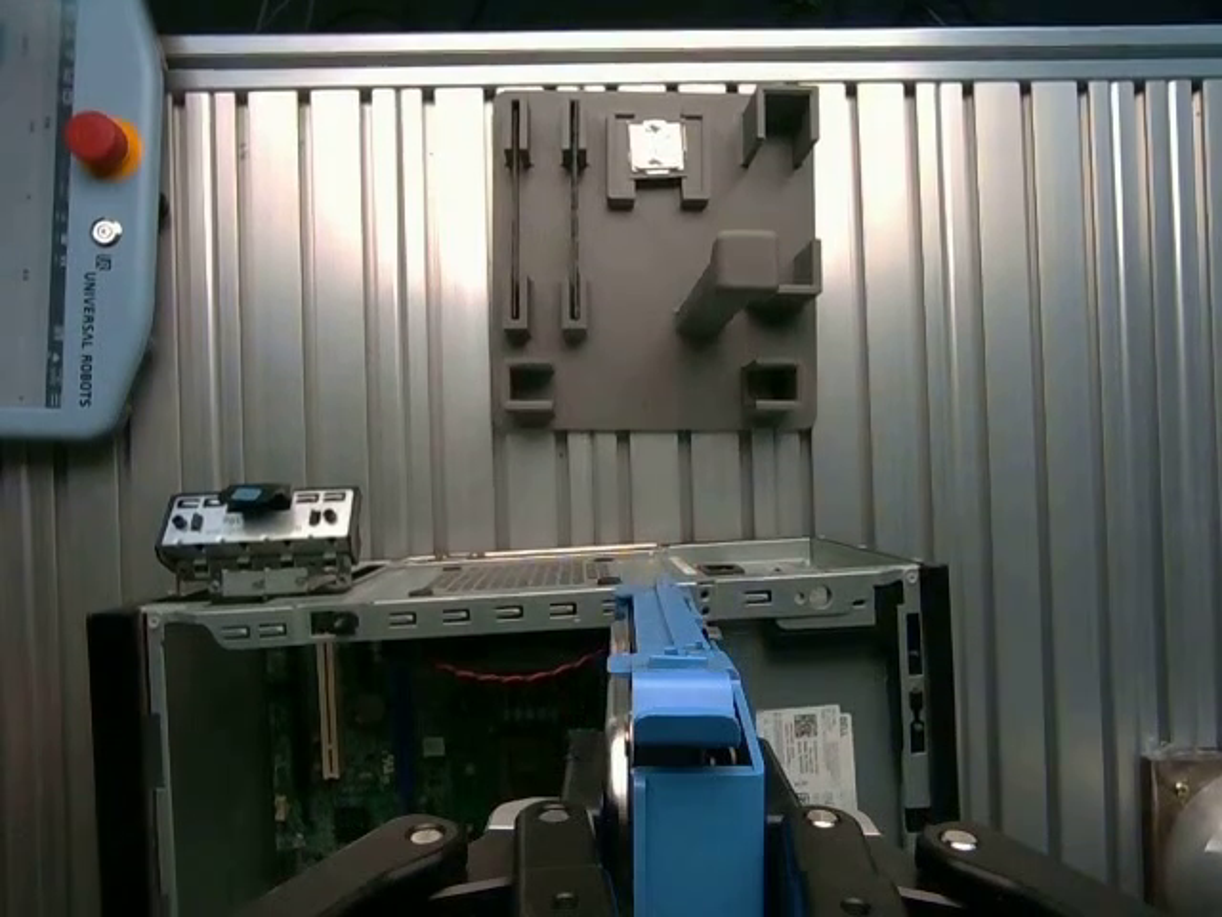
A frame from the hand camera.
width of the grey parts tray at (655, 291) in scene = 0.20 meters
